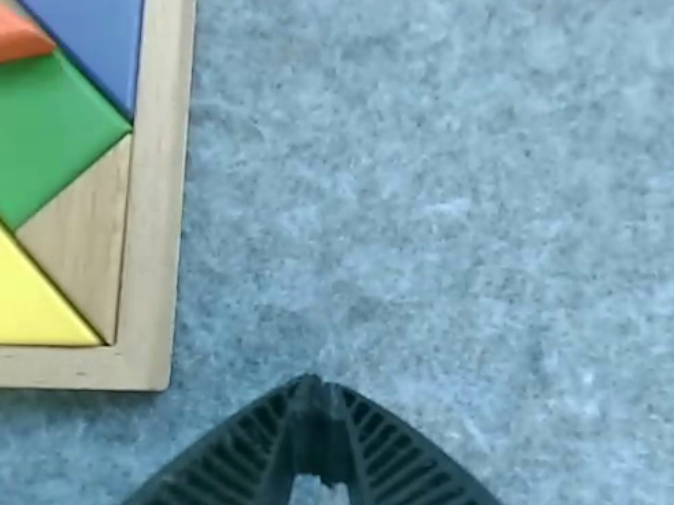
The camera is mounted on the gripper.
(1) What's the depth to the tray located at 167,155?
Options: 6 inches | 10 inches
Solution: 6 inches
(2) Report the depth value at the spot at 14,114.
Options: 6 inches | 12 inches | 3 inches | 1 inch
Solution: 6 inches
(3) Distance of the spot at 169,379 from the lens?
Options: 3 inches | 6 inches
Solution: 6 inches
